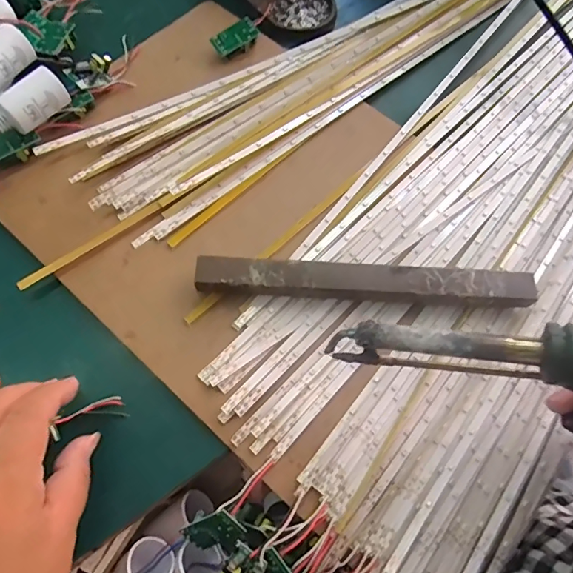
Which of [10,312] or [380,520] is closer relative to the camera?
[380,520]

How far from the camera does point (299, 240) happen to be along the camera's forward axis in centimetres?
33.0

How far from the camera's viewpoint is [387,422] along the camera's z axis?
0.287m

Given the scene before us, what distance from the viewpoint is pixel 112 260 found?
1.049 ft

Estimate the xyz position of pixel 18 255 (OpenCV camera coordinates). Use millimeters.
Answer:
(-185, -22, 325)

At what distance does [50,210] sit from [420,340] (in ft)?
0.876

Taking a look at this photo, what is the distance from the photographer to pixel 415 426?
288mm

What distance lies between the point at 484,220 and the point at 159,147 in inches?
9.75

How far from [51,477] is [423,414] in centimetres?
21.2

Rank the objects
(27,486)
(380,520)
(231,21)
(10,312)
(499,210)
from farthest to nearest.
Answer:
1. (231,21)
2. (499,210)
3. (10,312)
4. (380,520)
5. (27,486)

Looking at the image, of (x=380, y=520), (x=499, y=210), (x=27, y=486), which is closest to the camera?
(x=27, y=486)

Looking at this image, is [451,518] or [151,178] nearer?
[451,518]

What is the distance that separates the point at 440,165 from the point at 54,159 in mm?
288

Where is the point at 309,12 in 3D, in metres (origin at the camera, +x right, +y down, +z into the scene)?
(0.021, -0.243, 0.416)

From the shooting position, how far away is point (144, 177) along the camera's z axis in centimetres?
33.6

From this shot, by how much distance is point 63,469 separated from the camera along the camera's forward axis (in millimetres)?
243

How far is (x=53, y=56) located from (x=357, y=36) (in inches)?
9.85

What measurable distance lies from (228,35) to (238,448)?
324 millimetres

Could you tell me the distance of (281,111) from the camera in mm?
372

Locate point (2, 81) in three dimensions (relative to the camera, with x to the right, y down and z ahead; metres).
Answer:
(-0.203, -0.147, 0.336)

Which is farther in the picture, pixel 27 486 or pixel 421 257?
pixel 421 257

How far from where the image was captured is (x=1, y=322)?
12.09 inches

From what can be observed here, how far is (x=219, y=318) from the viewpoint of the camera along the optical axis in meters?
0.304
